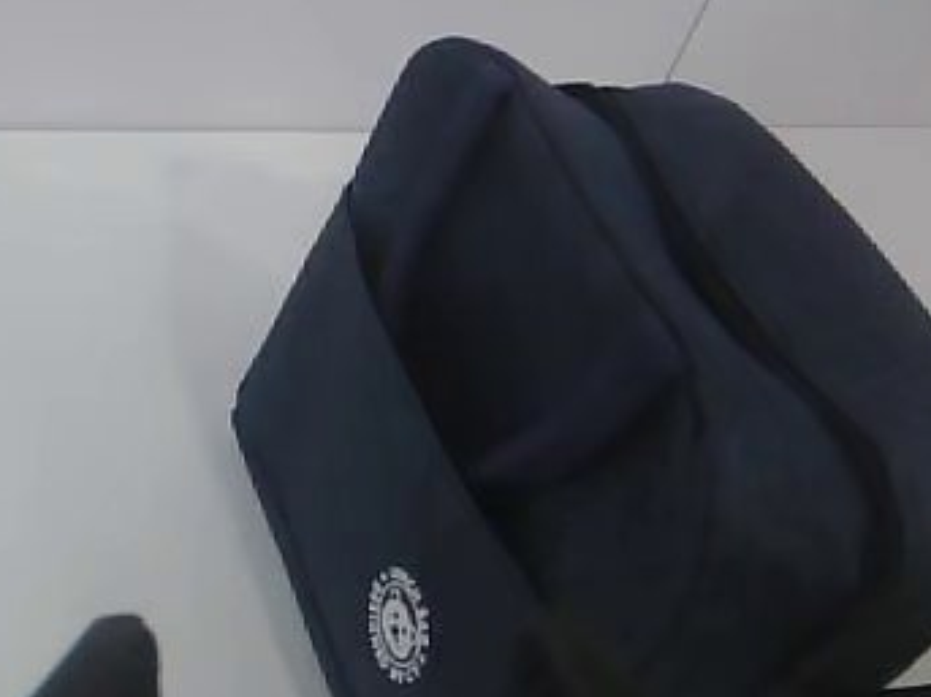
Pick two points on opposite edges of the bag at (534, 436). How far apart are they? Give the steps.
Physical size ≈ 21.0 cm
Edges: (293, 581), (867, 239)
Apparent size = sqrt((867 - 293)^2 + (581 - 239)^2) = 668 px
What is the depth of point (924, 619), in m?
0.327
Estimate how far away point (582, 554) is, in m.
0.340
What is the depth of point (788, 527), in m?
0.309
